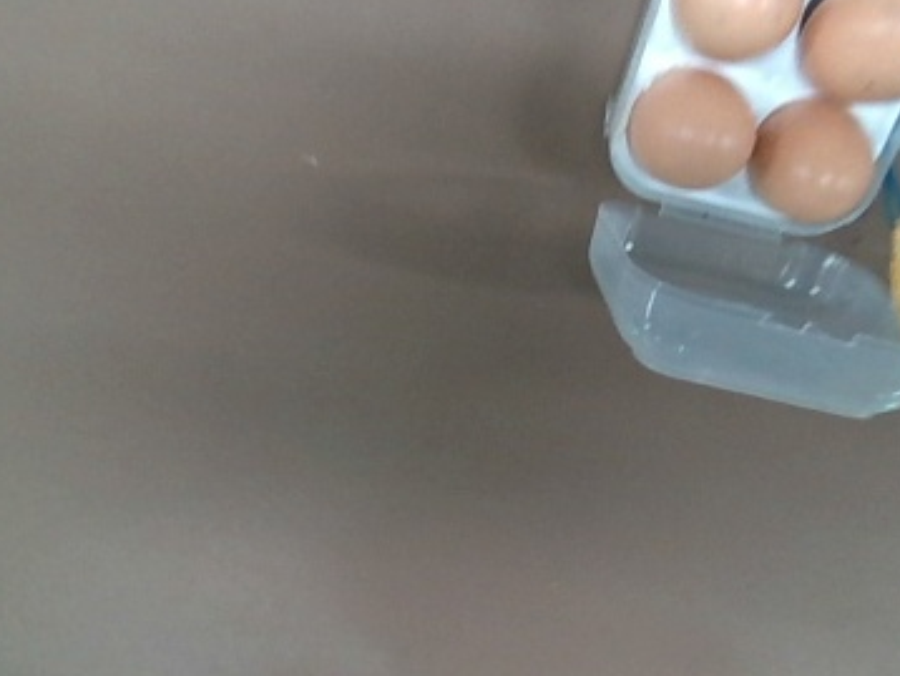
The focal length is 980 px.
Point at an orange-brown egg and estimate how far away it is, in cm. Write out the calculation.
Position in the image: (692, 126)
Endpoints: (629, 128), (752, 128)
Size in pixels = 752 - 629 = 123 px
Real size ≈ 4.2 cm
Depth = focal length * real size / size in pixels = 980 * 4.2 / 123 = 33.5 cm
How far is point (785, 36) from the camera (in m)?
0.324
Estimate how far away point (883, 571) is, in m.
0.492
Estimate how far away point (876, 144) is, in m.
0.347
